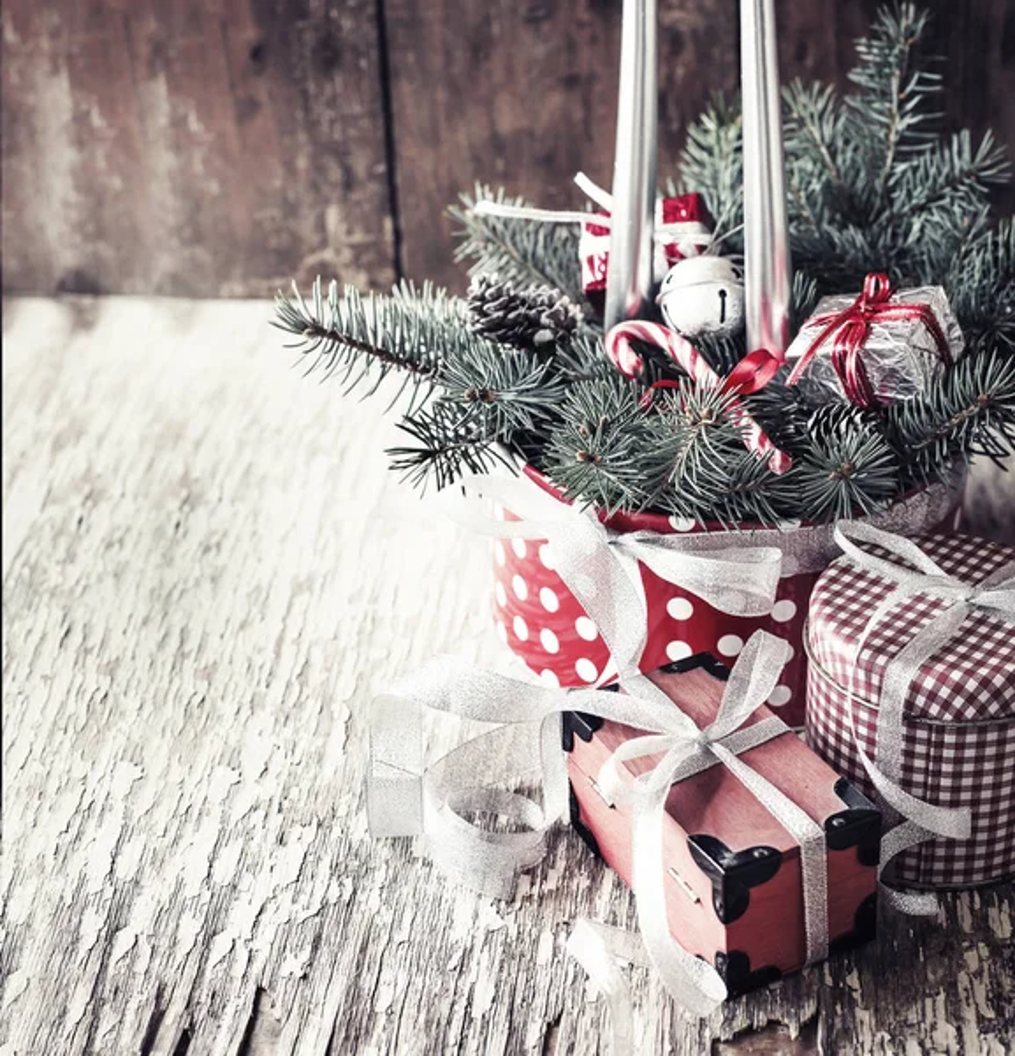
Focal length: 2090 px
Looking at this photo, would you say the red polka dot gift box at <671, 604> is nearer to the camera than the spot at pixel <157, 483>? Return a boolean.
true
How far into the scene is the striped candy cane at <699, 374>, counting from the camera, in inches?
26.4 in
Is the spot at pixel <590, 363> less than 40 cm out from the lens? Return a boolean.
false
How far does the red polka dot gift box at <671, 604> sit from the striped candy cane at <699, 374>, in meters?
0.075 m
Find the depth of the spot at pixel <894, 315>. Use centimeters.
65.7 cm
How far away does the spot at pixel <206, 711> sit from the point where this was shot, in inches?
28.2 in
